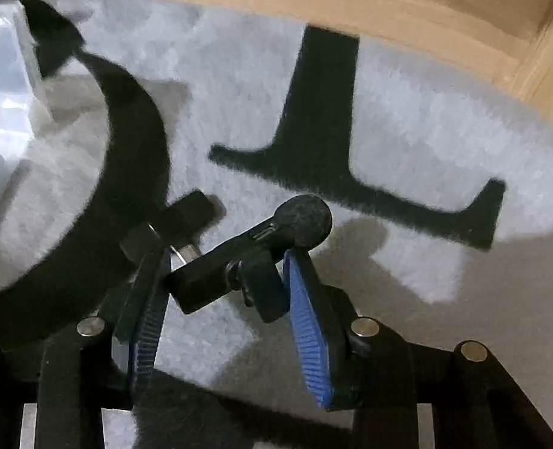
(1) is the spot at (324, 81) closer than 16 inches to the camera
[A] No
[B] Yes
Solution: B
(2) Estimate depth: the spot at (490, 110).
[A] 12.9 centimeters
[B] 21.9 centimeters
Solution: B
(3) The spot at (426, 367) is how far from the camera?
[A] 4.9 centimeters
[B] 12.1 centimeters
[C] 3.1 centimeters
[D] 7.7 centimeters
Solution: D
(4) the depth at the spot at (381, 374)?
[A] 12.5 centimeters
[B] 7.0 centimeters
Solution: B
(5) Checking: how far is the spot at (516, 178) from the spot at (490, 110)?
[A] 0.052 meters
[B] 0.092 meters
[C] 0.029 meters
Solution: A
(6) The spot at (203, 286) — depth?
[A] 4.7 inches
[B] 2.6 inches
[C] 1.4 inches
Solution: A
